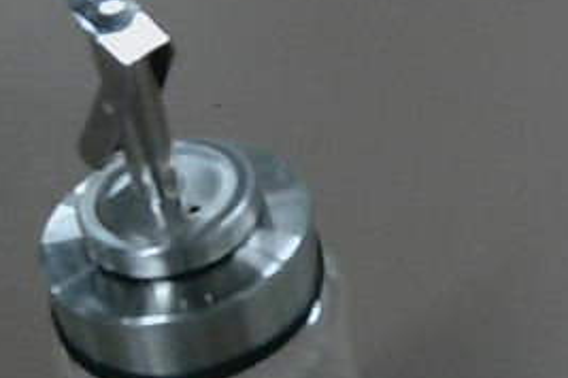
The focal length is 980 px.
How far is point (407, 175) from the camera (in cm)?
43.3
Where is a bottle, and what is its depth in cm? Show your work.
Pixel: (198, 308)
Edges: (62, 349), (342, 297)
Span in pixels = sqrt((342 - 62)**2 + (349 - 297)**2) = 285 px
Actual span ~ 5.3 cm
Distance = focal length * actual span / span in pixels = 980 * 5.3 / 285 = 18.2 cm
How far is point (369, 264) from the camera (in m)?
0.393
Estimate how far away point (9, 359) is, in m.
0.375
